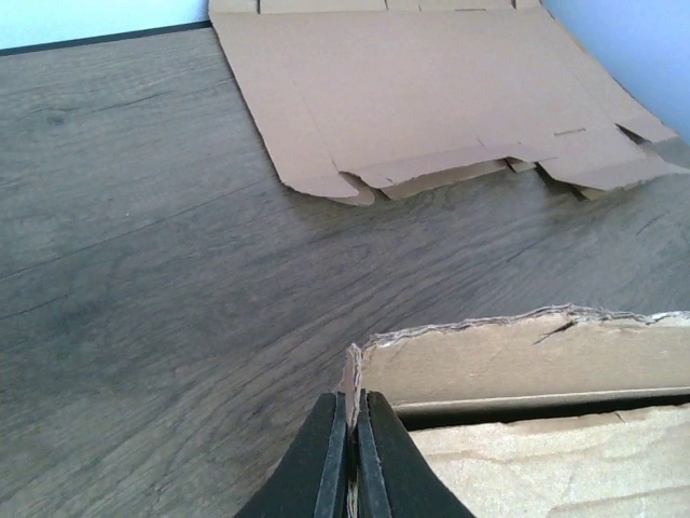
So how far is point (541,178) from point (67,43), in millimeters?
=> Estimated: 532 millimeters.
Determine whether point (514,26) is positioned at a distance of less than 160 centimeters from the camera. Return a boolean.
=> true
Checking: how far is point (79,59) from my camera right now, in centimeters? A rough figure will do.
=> 41 centimeters, roughly.
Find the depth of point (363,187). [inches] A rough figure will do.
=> Somewhere near 16 inches.
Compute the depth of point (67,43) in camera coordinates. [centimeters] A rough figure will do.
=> Close to 43 centimeters.
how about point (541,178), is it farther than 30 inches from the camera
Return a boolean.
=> false
